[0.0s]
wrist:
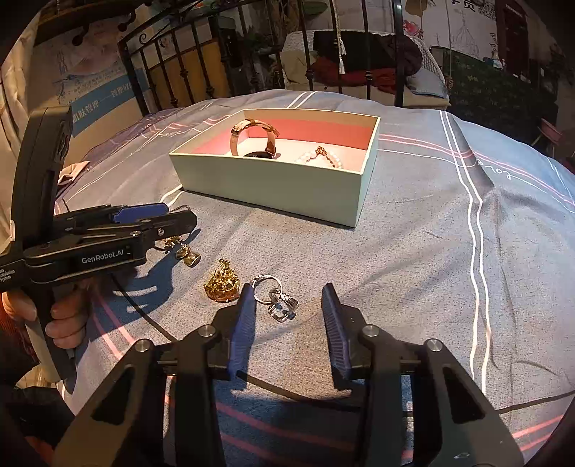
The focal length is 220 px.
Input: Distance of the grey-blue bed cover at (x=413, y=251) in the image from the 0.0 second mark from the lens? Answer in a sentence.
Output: The estimated depth of the grey-blue bed cover at (x=413, y=251) in the image from the 0.0 second mark from the camera is 13.7 centimetres.
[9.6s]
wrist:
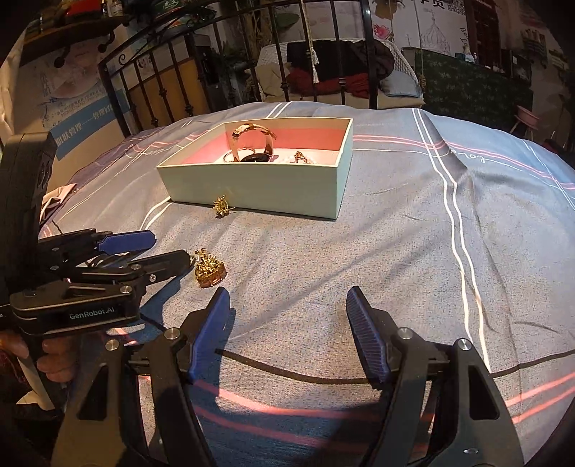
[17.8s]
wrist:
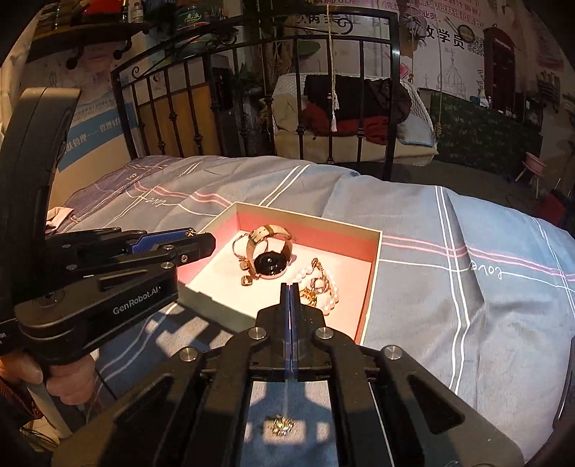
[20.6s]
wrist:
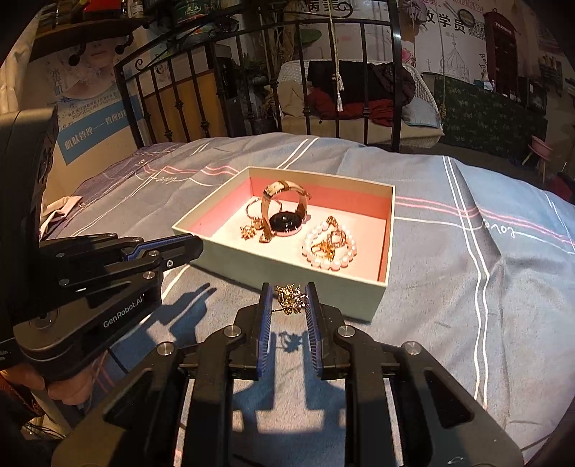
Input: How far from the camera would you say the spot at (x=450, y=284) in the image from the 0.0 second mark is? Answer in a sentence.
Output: The distance between the camera and the spot at (x=450, y=284) in the image from the 0.0 second mark comes out to 11.3 centimetres.
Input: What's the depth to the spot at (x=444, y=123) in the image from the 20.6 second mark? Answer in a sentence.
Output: Relative to the camera, the spot at (x=444, y=123) in the image from the 20.6 second mark sits at a depth of 157.4 centimetres.
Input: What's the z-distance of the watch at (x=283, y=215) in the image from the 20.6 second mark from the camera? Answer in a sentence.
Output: The camera is separated from the watch at (x=283, y=215) in the image from the 20.6 second mark by 26.3 centimetres.
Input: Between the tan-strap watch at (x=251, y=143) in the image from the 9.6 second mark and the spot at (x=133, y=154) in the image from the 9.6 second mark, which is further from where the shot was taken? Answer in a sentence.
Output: Measured from the camera, the farther of the spot at (x=133, y=154) in the image from the 9.6 second mark and the tan-strap watch at (x=251, y=143) in the image from the 9.6 second mark is the spot at (x=133, y=154) in the image from the 9.6 second mark.
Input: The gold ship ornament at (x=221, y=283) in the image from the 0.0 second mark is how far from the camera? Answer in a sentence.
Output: The gold ship ornament at (x=221, y=283) in the image from the 0.0 second mark lies at roughly 13.8 centimetres from the camera.
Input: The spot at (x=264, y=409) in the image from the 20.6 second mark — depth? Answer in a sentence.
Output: The spot at (x=264, y=409) in the image from the 20.6 second mark is at a depth of 11.2 centimetres.
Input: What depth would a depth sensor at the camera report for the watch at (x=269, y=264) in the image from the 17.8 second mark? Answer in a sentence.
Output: Judging by eye, the watch at (x=269, y=264) in the image from the 17.8 second mark is 25.6 centimetres from the camera.
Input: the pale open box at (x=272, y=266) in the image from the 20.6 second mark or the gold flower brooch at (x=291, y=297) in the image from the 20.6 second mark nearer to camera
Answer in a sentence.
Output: Between the pale open box at (x=272, y=266) in the image from the 20.6 second mark and the gold flower brooch at (x=291, y=297) in the image from the 20.6 second mark, the one more in the foreground is the gold flower brooch.
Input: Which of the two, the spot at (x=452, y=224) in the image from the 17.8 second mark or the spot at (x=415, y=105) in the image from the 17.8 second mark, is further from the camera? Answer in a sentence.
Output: Ranking the spot at (x=452, y=224) in the image from the 17.8 second mark and the spot at (x=415, y=105) in the image from the 17.8 second mark by depth, the farther comes out as the spot at (x=415, y=105) in the image from the 17.8 second mark.
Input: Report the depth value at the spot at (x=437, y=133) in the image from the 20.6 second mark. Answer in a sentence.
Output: The image puts the spot at (x=437, y=133) in the image from the 20.6 second mark at a depth of 101.3 centimetres.
